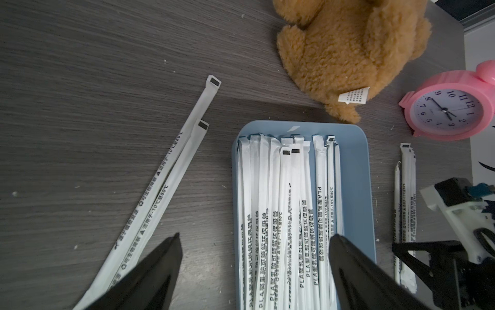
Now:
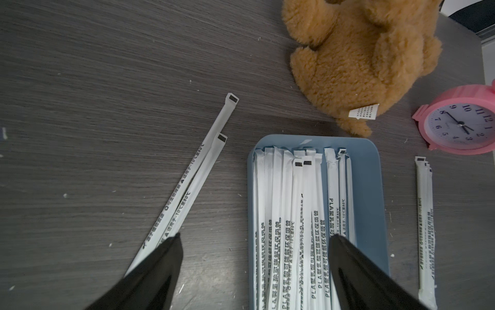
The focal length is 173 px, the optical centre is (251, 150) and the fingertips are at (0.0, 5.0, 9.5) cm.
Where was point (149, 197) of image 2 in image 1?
[120, 192]
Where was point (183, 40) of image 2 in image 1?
[155, 13]
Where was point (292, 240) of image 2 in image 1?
[280, 230]
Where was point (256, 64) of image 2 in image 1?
[240, 44]
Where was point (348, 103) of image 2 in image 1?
[338, 86]
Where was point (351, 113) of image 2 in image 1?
[341, 97]
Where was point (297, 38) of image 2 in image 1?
[284, 15]
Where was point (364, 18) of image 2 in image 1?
out of view
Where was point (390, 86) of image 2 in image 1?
[381, 67]
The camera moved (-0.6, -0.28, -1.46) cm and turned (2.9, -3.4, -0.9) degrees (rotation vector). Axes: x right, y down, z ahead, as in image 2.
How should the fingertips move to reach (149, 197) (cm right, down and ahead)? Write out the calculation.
Match in image 1: (120, 192)
Lens distortion: small
Without the rotation = (120, 192) rotated by (-2.9, 3.4, 0.9) degrees = (133, 197)
Disparity in x = 133 - 149 = -16 px
Pixels from centre = 133 - 251 = -118 px
Depth = (focal length · move right - pixels from centre · move ahead) / disparity = (173 · (-0.6) - (-118) · (-1.46)) / (-16) = (-103.8 - 172.28) / (-16) = -276.08 / (-16) = 17.3 cm
Right of the camera ≈ -10.2 cm
Down from the camera ≈ 4.4 cm
Offset = (right, down, depth) - fingertips = (-10.2, 4.4, 17.3) - (0.0, 5.0, 9.5) = (-10.2, -0.6, 7.8) cm
Between the fingers? no
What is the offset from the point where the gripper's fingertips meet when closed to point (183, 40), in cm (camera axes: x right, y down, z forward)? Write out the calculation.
Match in image 1: (155, 13)
Lens distortion: small
Without the rotation = (155, 13) rotated by (-2.9, 3.4, 0.9) degrees = (173, 29)
Disparity in y = 29 - 40 = -11 px
Pixels from centre = 29 - 150 = -121 px
Depth = (focal length · move down - pixels from centre · move ahead) / disparity = (173 · (-0.28) - (-121) · (-1.46)) / (-11) = (-48.44 - 176.66) / (-11) = -225.1 / (-11) = 20.5 cm
Right of the camera ≈ -8.0 cm
Down from the camera ≈ -12.1 cm
Offset = (right, down, depth) - fingertips = (-8.0, -12.1, 20.5) - (0.0, 5.0, 9.5) = (-8.0, -17.1, 11.0) cm
Between the fingers? no
